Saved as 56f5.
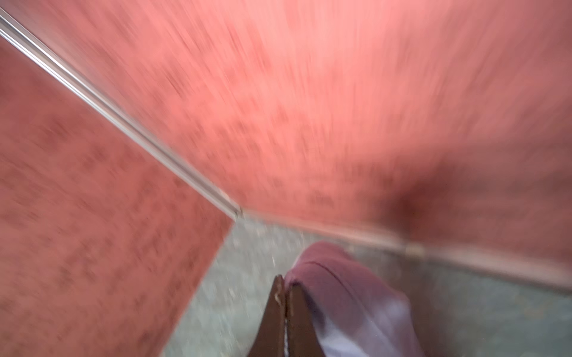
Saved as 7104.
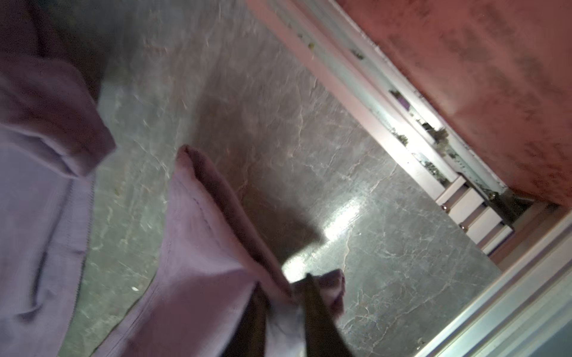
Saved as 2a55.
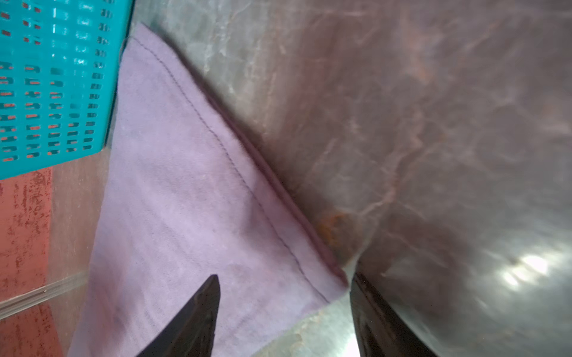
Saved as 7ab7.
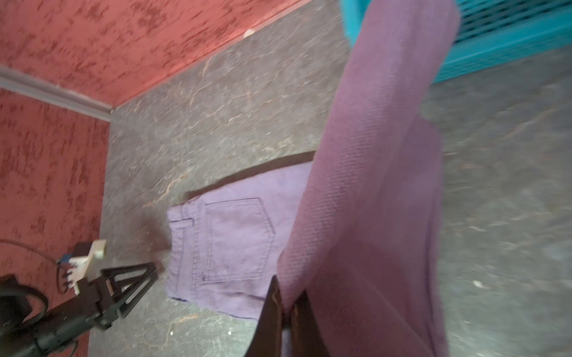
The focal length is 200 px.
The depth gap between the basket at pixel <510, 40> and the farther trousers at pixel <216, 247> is 22.8 centimeters.
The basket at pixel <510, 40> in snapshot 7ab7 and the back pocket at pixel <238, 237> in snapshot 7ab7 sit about 38.4 centimeters from each other.
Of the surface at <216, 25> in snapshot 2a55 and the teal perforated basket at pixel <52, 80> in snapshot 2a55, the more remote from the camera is the teal perforated basket at pixel <52, 80> in snapshot 2a55.
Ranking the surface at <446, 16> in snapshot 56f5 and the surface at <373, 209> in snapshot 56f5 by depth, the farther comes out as the surface at <373, 209> in snapshot 56f5.
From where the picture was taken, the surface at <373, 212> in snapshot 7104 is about 19.9 centimeters away.
